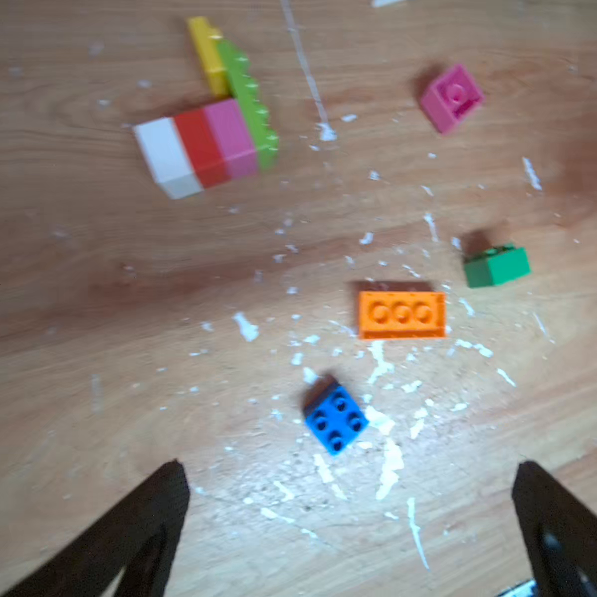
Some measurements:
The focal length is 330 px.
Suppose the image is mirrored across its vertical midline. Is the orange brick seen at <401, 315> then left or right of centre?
left
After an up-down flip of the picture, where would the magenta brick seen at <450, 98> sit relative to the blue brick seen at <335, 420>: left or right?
right
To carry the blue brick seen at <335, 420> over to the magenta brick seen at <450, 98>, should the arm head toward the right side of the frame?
yes
